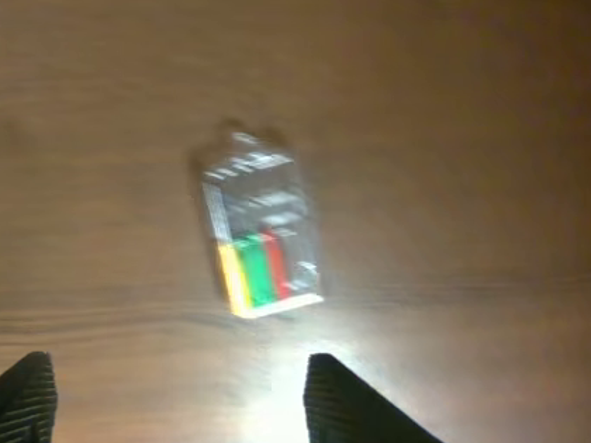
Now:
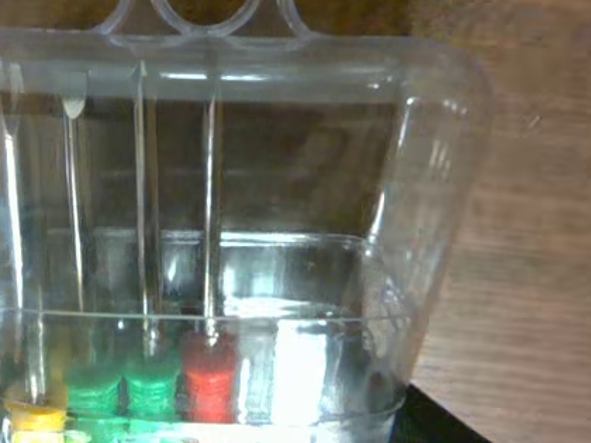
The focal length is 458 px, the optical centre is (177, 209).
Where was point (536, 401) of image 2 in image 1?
[352, 244]
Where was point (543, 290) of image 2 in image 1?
[337, 209]
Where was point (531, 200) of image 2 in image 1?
[323, 186]
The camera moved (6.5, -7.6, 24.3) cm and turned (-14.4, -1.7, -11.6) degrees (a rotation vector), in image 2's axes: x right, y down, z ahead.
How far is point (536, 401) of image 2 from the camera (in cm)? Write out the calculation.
In image 1: (352, 244)
Lens distortion: small
Without the rotation = (352, 244) rotated by (14.4, 1.7, 11.6) degrees = (369, 165)
Shift in y = 165 − 401 = -236 px
Pixels from centre = 165 − 209 = -44 px
Depth = (focal length × move down − pixels from centre × move ahead) ÷ shift = (458 × (-7.6) − (-44) × 24.3) ÷ (-236) = (-3480.8 − (-1069.2)) ÷ (-236) = -2411.6 ÷ (-236) = 10.2 cm
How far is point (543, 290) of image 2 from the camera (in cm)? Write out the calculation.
In image 1: (337, 209)
Lens distortion: small
Without the rotation = (337, 209) rotated by (14.4, 1.7, 11.6) degrees = (365, 127)
Shift in x = 365 − 543 = -178 px
Pixels from centre = 365 − 177 = 188 px
Depth = (focal length × move right − pixels from centre × move ahead) ÷ shift = (458 × 6.5 − 188 × 24.3) ÷ (-178) = (2977 − 4568.4) ÷ (-178) = -1591.4 ÷ (-178) = 8.9 cm
